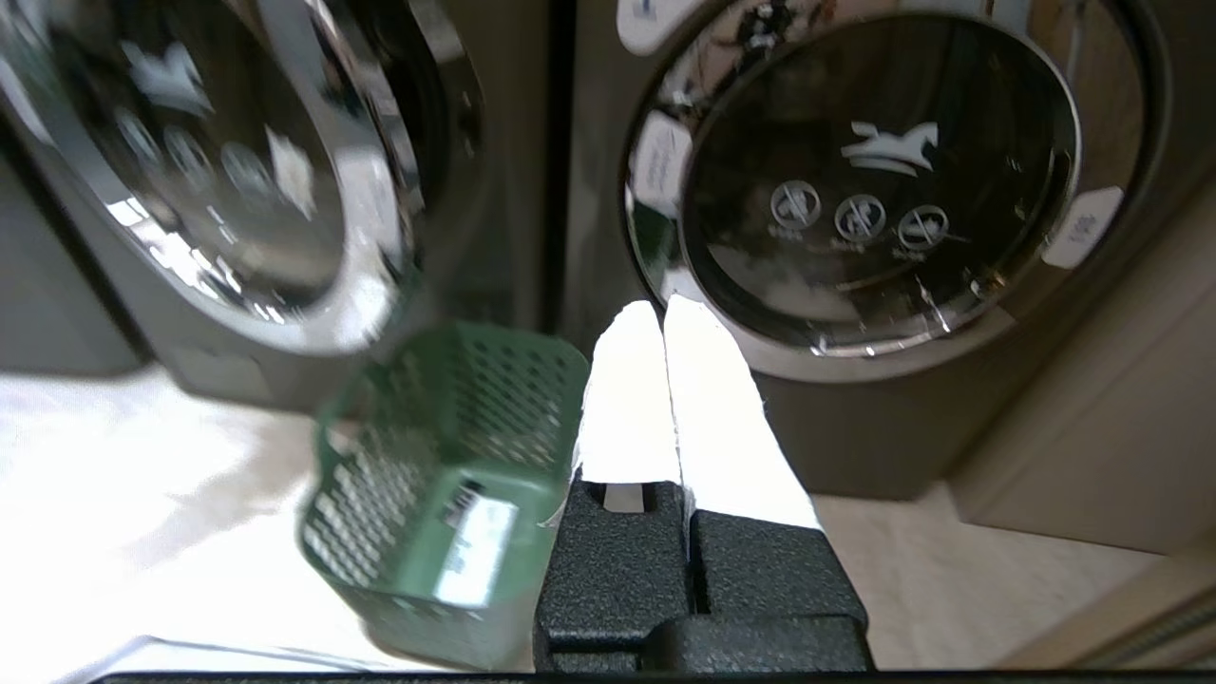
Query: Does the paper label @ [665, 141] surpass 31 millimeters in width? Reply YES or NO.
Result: YES
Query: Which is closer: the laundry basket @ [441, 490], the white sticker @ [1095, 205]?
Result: Pretty sure it's the white sticker.
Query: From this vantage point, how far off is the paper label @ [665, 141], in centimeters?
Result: That's 66 centimeters.
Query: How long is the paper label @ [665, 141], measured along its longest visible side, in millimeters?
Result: It comes to about 105 millimeters.
